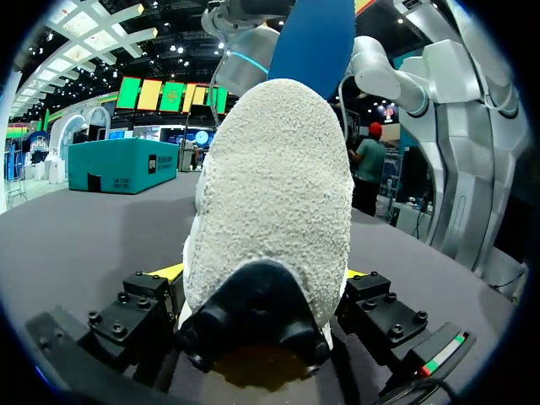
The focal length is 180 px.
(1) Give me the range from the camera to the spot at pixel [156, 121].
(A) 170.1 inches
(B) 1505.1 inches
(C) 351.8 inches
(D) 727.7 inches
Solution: (A)
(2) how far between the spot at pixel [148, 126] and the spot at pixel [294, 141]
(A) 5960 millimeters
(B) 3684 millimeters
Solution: (A)
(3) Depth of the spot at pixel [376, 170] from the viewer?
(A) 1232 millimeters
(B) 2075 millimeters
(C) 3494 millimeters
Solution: (B)
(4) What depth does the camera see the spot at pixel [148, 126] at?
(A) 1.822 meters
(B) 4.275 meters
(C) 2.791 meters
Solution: (B)
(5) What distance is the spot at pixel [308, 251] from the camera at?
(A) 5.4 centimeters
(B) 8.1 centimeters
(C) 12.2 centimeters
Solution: (A)
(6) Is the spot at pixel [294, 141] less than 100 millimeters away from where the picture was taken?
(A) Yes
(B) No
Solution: (A)
